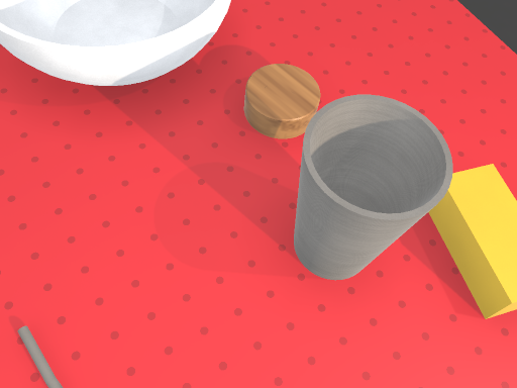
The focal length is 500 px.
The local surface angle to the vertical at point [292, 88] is 90°.
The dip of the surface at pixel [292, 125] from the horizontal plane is 90°.
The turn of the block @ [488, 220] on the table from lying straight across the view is 73°.
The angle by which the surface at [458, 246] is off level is 90°.
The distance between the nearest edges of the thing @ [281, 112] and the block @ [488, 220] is 3.5 in.
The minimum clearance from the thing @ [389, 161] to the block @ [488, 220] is 1.7 in.
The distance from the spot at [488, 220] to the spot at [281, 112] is 5.6 in.
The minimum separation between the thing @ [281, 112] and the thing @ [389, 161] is 2.2 in.
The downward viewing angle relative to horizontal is 59°.
